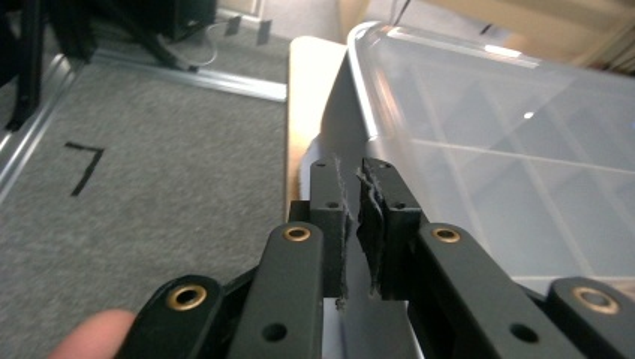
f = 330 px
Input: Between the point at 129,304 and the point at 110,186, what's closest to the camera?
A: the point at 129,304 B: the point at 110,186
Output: A: the point at 129,304
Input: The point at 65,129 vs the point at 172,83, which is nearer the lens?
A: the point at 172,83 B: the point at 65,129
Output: B: the point at 65,129
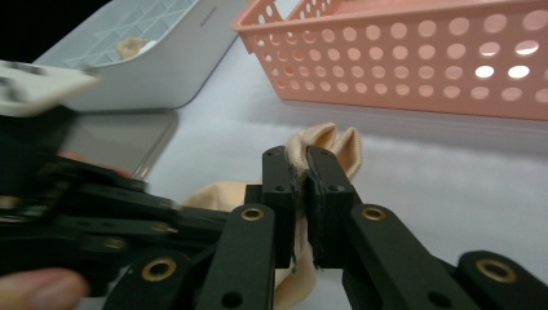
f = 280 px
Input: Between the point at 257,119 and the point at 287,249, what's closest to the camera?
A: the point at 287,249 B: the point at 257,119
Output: A: the point at 287,249
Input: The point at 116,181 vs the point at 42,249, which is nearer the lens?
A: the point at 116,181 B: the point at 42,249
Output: B: the point at 42,249
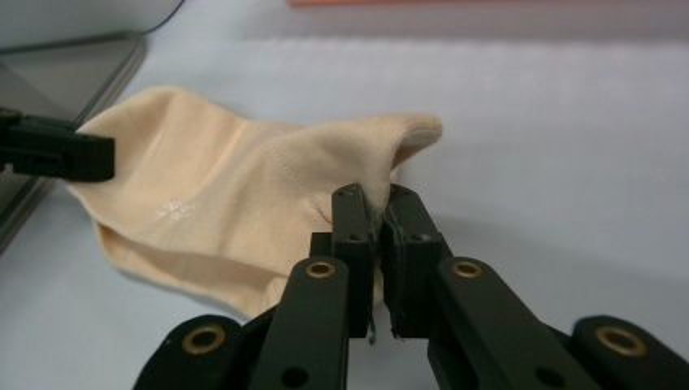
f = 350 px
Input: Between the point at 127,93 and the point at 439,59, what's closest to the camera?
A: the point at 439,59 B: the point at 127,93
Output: A: the point at 439,59
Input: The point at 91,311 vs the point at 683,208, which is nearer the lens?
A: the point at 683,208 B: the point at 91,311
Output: A: the point at 683,208
